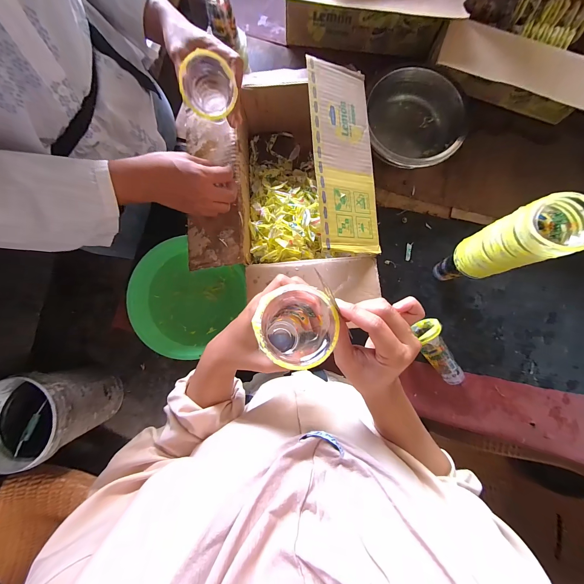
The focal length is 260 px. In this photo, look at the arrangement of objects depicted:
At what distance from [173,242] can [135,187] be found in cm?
21.7

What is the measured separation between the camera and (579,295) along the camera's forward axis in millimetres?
555

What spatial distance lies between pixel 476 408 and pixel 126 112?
0.835 m

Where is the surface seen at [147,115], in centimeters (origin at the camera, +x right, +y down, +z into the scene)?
(-25.2, -30.8, 45.2)

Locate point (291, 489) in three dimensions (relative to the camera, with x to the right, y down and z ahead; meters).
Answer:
(0.000, 0.158, 0.207)

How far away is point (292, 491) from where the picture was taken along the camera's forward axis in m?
0.205

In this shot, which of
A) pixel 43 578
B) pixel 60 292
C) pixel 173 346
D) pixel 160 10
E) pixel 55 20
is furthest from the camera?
pixel 60 292

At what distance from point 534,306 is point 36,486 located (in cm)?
155.3

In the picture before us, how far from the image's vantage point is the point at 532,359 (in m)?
0.553

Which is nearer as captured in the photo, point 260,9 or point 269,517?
point 269,517

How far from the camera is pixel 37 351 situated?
3.525 feet

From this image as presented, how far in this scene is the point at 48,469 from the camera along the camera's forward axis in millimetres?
904

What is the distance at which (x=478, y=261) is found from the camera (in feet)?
1.350

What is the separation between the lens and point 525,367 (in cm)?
55.4

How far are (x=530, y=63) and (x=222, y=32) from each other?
560 mm

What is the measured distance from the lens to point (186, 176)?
0.339 meters

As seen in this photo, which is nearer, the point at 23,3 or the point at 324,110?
the point at 23,3

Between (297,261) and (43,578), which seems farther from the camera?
(297,261)

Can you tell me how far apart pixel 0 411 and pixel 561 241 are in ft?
5.109

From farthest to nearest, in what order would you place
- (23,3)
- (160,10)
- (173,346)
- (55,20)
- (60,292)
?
(60,292) > (173,346) > (160,10) > (55,20) > (23,3)

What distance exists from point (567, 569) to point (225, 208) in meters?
1.358

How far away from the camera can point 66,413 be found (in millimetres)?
872

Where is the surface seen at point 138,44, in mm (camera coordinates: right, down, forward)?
(-251, -405, 424)
